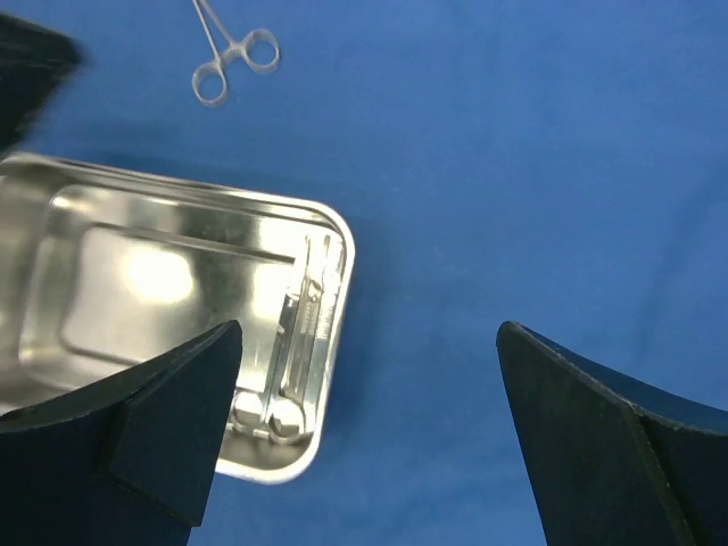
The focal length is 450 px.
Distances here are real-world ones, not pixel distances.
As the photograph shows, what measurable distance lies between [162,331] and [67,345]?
72mm

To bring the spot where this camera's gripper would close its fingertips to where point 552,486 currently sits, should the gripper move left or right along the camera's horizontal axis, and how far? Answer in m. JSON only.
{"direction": "right", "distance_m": 0.044}

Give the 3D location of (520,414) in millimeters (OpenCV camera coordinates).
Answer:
(42, 39, 128)

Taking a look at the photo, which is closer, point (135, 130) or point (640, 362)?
point (640, 362)

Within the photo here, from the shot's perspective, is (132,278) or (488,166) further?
(132,278)

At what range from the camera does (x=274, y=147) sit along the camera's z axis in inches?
11.82

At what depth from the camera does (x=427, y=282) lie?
285mm

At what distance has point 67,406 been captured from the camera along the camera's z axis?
7.9cm

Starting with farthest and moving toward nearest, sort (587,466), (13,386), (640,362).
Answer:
(13,386)
(640,362)
(587,466)

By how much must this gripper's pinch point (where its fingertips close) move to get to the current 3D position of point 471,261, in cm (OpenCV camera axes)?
(6.3, -3.0, 13.3)

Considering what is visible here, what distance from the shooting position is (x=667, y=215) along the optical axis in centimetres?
26.9

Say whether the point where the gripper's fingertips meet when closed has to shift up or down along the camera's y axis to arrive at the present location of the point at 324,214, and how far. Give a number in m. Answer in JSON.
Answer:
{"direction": "up", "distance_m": 0.055}

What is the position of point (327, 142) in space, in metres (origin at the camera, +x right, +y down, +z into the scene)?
(-0.031, -0.091, 0.296)

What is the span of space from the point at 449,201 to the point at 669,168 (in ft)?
0.441

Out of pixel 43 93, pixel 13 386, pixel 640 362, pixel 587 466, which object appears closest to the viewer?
pixel 587 466

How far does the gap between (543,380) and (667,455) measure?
0.153 feet

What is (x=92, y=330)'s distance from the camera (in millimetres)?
309

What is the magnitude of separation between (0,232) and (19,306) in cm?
5.5

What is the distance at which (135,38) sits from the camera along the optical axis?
1.032 feet

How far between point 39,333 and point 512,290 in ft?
1.071

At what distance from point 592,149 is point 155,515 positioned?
29.0 cm

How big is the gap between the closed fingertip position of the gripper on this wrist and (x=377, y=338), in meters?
0.139

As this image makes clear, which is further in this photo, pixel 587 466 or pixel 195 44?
pixel 195 44

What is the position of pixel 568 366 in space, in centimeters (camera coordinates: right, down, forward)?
(4.4, 2.0, 10.1)

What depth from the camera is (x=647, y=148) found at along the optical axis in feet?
0.895

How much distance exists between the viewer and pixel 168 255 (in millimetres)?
305

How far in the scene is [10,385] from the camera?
30.2 cm
